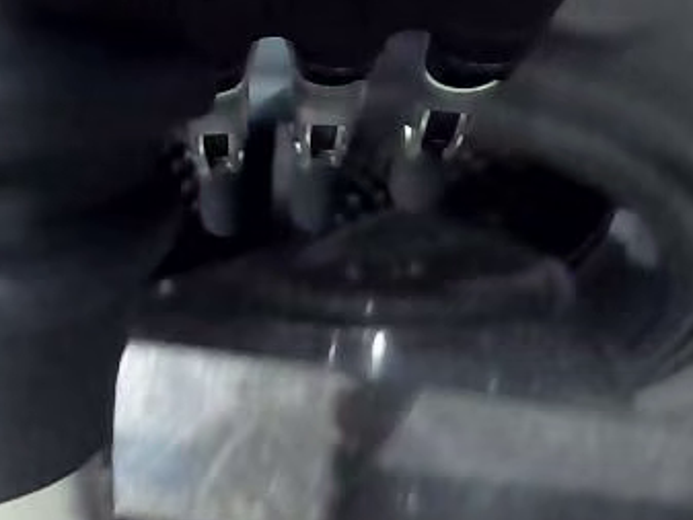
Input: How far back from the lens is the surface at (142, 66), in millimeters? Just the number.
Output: 55
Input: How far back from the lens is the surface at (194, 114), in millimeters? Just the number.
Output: 66
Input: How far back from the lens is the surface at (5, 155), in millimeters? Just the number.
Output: 48
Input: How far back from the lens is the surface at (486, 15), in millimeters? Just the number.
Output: 97
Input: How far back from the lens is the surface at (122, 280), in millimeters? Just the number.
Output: 61
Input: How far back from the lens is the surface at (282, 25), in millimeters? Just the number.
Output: 89
